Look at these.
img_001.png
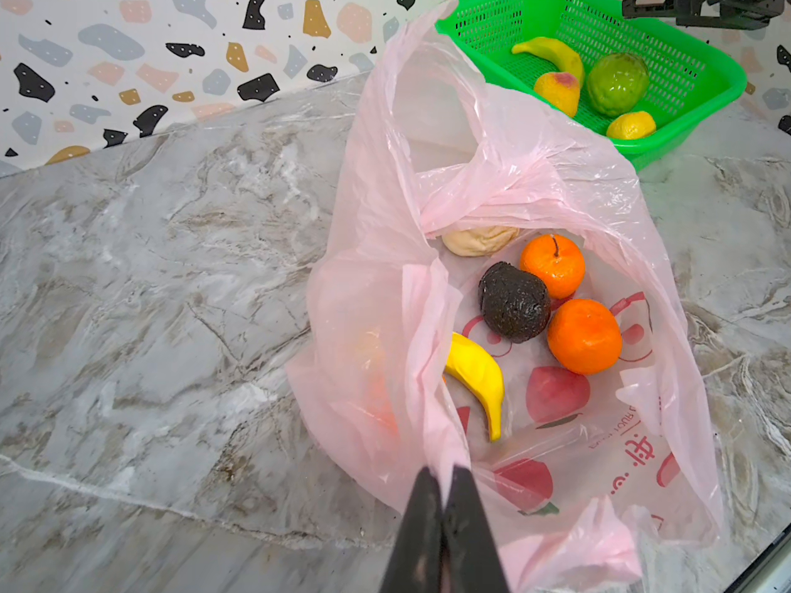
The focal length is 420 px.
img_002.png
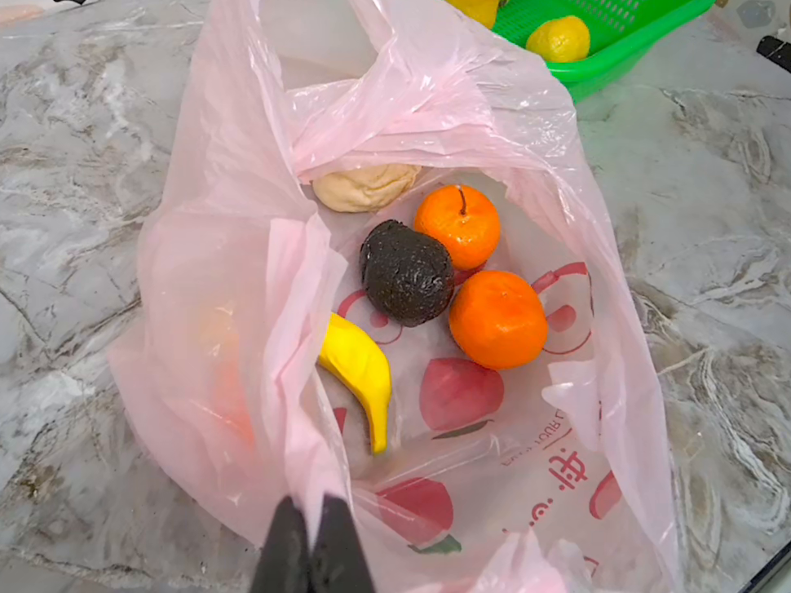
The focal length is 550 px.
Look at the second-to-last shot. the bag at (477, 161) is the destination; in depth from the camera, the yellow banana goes closer
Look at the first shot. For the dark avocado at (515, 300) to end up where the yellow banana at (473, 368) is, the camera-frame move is 37 millimeters to the left, 51 millimeters down and 12 millimeters back.
